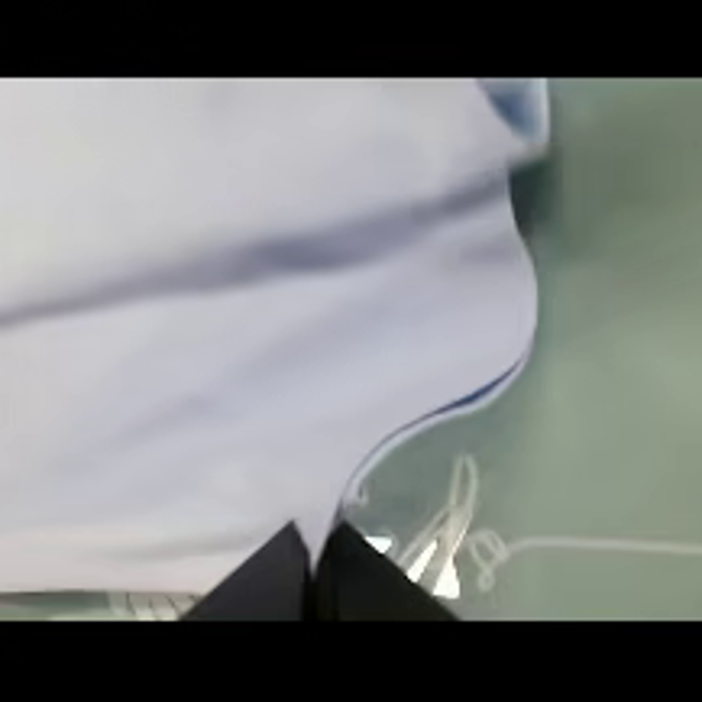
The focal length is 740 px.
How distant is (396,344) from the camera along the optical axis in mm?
227

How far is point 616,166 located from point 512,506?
0.10 meters

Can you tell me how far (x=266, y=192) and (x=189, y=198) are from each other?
31 millimetres

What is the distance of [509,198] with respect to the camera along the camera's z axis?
192 millimetres

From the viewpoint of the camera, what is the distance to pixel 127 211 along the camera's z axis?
0.26m

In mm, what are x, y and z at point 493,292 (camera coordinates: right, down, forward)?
(38, -16, 205)

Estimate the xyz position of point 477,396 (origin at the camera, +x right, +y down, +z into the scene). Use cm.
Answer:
(3.7, 1.3, 21.8)

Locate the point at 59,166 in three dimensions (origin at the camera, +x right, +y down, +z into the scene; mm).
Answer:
(-106, -67, 268)

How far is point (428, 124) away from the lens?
19.6 centimetres

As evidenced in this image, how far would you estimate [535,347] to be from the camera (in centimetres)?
20.3

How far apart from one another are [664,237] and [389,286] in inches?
2.98

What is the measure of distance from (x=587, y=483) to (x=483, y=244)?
73 mm

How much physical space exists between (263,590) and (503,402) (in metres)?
0.10

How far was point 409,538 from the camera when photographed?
0.25 meters

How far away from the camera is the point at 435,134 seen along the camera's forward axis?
19.6 centimetres

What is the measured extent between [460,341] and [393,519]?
0.235ft

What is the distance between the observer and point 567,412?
20.5 cm

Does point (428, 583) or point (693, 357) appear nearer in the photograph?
point (693, 357)

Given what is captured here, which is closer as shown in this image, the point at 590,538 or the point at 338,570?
the point at 338,570

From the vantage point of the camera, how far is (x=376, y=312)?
0.23 metres
